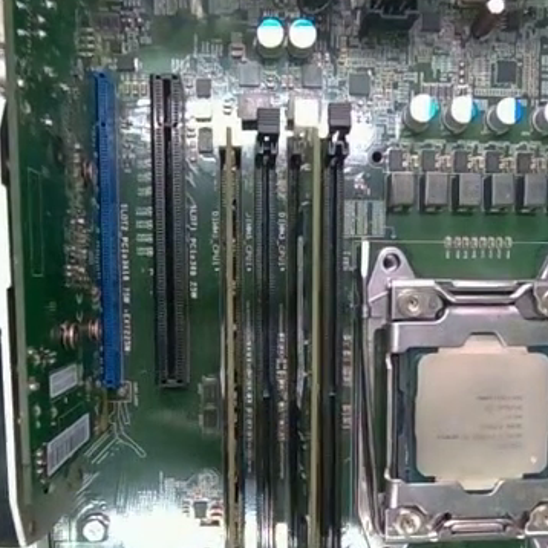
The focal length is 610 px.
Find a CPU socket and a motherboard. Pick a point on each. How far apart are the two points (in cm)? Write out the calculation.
CPU socket: pixel (476, 447), depth ≈ 19.0 cm
Motherboard: pixel (224, 297), depth ≈ 18.6 cm
Gap across the image ≈ 9.2 cm
Depth gap = 19.0 - 18.6 = 0.4 cm
Straight-line distance = √(gap across the image² + depth gap²) = √(9.2² + 0.4²) = 9.2 cm
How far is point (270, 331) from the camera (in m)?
0.187
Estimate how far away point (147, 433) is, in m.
0.189
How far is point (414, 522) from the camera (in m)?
0.194
